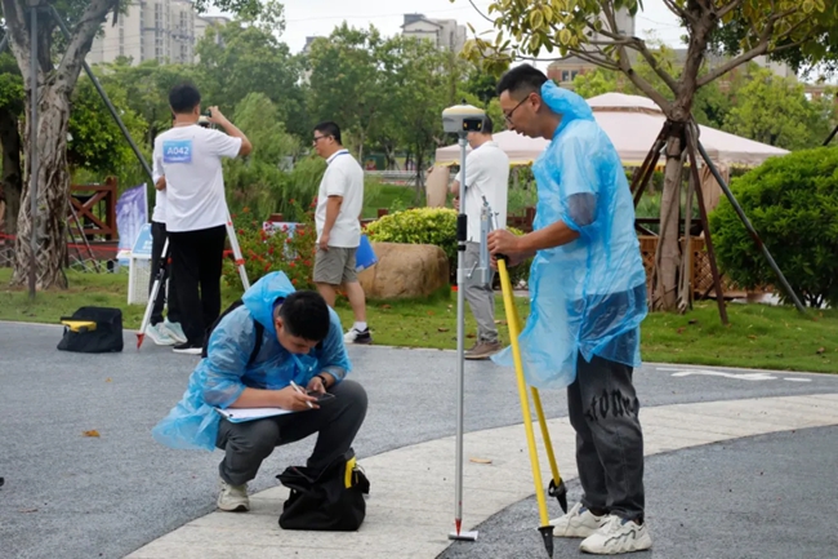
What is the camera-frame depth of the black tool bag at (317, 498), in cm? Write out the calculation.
Opposite edges: (280, 481), (369, 481)
Real size across the line of sight: about 34.5 cm
Size in the image = 369 - 280 = 89 px
Focal length: about 1330 px
Depth = focal length * real size / size in the image = 1330 * 34.5 / 89 = 515.6 cm
